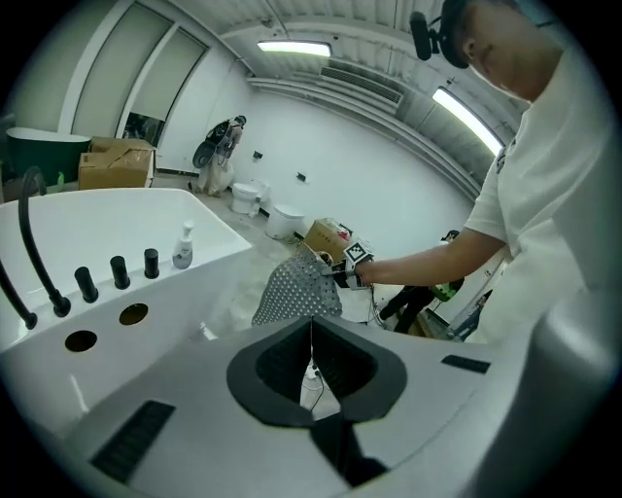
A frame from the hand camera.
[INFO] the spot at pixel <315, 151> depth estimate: 240 centimetres
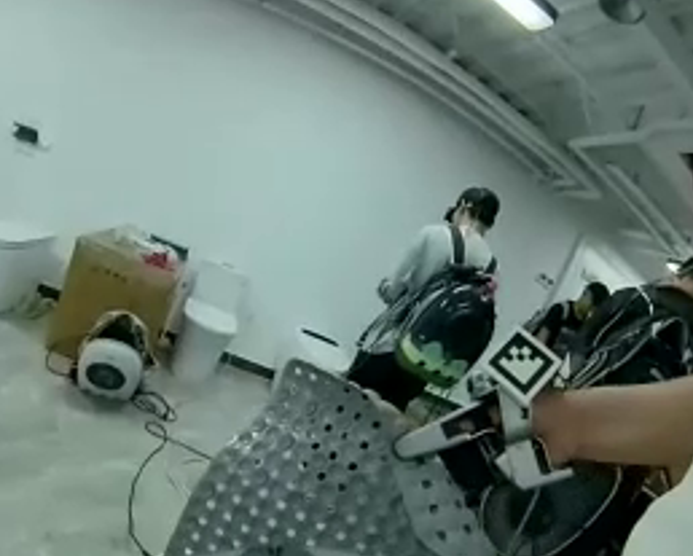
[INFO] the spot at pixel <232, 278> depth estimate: 268 centimetres
